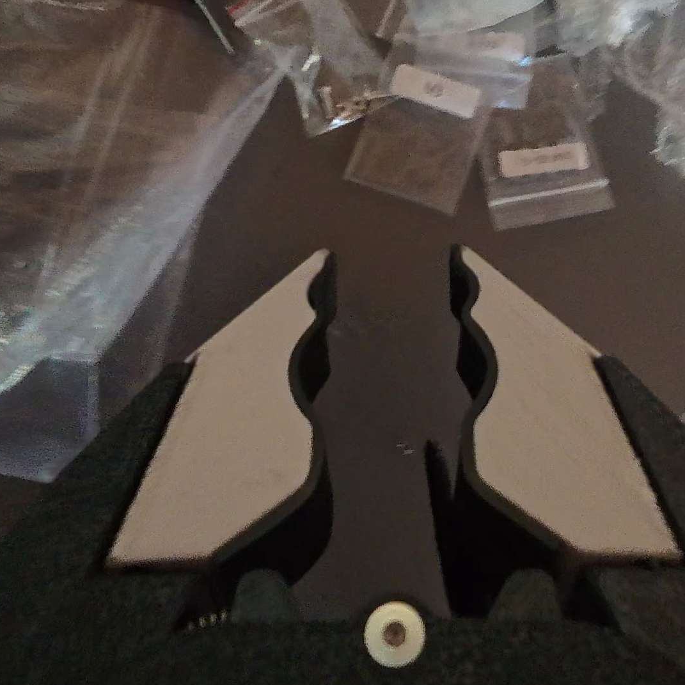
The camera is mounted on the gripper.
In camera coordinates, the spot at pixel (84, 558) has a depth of 69 mm.
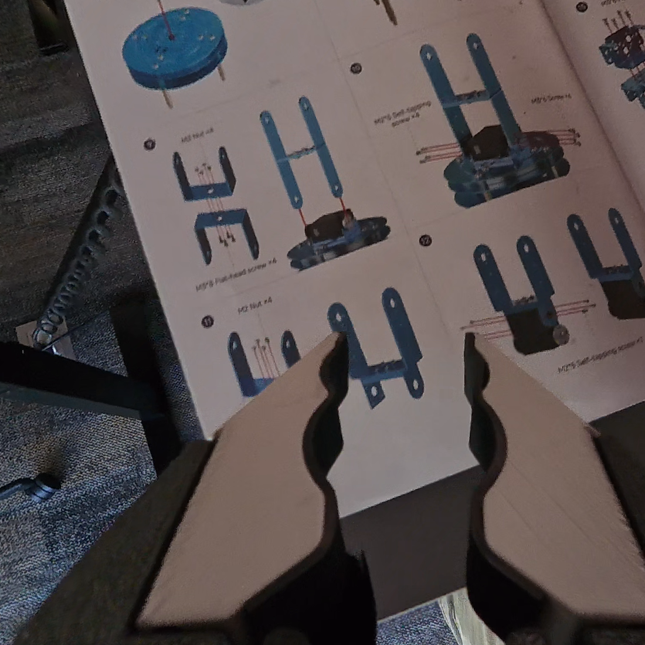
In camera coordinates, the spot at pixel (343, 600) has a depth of 166 mm.
